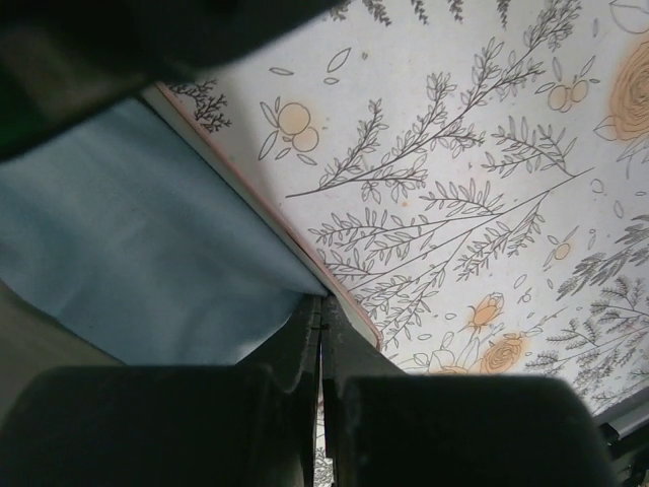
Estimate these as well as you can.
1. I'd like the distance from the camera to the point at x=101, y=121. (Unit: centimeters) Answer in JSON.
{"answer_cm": 10.3}
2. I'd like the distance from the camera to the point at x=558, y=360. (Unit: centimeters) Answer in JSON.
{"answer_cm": 23.6}
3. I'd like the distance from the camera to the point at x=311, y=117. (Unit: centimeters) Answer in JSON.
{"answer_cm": 12.4}
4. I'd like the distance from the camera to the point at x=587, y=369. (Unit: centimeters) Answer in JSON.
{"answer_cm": 25.3}
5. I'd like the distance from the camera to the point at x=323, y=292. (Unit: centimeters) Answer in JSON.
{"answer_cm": 15.4}
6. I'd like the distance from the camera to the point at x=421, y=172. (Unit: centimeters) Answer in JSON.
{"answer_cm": 14.6}
